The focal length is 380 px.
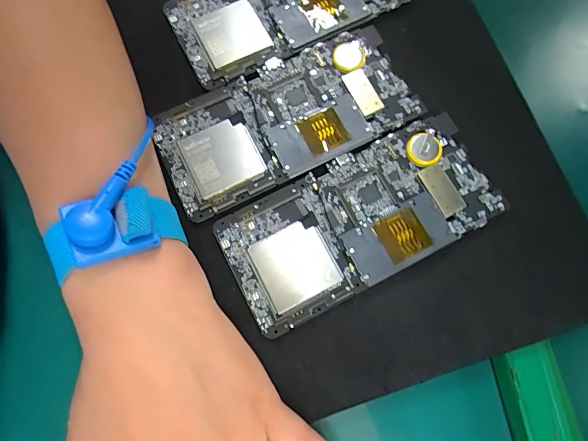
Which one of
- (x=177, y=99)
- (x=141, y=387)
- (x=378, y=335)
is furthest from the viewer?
(x=177, y=99)

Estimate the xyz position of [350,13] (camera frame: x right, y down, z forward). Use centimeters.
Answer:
(3.6, -13.2, 23.9)

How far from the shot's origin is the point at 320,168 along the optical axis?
222 mm

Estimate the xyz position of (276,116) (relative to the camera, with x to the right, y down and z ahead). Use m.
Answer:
(-0.010, -0.063, 0.227)

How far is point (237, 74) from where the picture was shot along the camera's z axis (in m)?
0.23

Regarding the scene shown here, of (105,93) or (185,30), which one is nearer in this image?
(105,93)

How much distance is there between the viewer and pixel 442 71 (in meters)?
0.28

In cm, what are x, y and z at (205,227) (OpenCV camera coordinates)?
(-5.1, 0.4, 21.5)

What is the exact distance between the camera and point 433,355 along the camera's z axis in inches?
7.94

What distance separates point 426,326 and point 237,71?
186 mm

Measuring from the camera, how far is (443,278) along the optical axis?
20.9 centimetres

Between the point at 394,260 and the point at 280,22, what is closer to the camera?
the point at 394,260

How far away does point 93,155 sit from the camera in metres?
0.16

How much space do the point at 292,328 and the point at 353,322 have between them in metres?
0.03

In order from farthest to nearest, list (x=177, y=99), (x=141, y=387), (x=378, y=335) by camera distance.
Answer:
(x=177, y=99)
(x=378, y=335)
(x=141, y=387)

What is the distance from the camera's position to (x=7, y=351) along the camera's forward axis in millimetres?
196

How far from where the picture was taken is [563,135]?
5.541 ft

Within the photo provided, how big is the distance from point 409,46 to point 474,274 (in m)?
0.16

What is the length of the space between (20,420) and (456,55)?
337mm

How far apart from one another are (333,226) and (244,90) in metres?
0.10

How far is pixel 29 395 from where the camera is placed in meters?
0.20

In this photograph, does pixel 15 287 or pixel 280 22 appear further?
pixel 280 22

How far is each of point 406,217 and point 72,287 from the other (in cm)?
16.4
